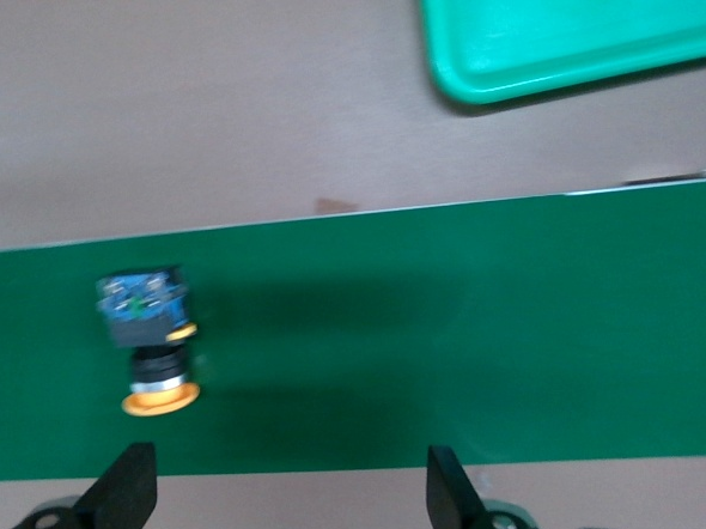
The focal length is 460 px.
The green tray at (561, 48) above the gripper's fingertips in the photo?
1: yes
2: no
1
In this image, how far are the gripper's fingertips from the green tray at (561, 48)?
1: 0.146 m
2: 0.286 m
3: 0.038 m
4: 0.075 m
2
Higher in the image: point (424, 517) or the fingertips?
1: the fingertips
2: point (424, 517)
1
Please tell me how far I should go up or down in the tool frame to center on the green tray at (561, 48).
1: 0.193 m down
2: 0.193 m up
2
